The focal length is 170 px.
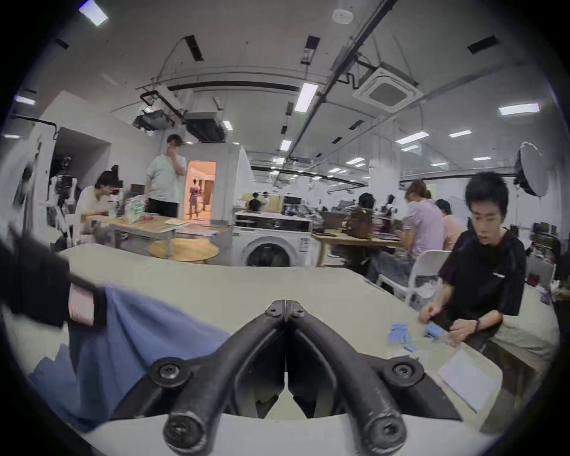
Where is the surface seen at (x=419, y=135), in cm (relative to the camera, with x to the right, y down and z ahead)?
(373.6, -257.3, 325.0)

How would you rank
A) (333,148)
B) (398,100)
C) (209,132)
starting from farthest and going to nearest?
(333,148)
(209,132)
(398,100)

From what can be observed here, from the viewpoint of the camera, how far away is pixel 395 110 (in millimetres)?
2492

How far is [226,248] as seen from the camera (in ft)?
10.920

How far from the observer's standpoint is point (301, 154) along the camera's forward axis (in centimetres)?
798.2

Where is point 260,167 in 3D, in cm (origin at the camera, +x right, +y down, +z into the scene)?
(-114.0, -284.3, 751.4)

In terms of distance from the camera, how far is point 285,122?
22.188ft

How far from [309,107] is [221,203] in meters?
4.374

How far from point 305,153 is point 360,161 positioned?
9.126 feet

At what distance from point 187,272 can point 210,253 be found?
855 mm

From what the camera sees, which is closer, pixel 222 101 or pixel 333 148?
pixel 222 101

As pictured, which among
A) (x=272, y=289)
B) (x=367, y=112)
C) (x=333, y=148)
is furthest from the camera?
(x=333, y=148)

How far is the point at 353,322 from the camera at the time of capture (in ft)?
1.610

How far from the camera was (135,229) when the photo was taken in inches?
32.29

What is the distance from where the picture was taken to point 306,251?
1.313 m

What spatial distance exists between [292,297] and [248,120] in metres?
8.053

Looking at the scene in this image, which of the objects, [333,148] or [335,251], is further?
[333,148]

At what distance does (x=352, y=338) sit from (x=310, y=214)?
1.232m

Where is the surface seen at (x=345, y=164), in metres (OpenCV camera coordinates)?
(3.057, -3.212, 7.771)

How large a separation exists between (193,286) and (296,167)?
8.116 meters

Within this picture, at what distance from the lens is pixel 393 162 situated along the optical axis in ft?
18.162

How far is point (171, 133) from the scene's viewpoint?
14.769 ft

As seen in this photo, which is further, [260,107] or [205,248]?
[260,107]
